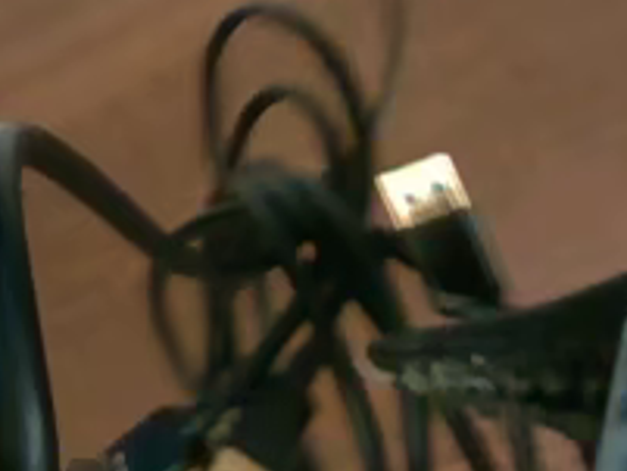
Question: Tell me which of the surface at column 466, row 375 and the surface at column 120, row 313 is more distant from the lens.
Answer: surface at column 120, row 313

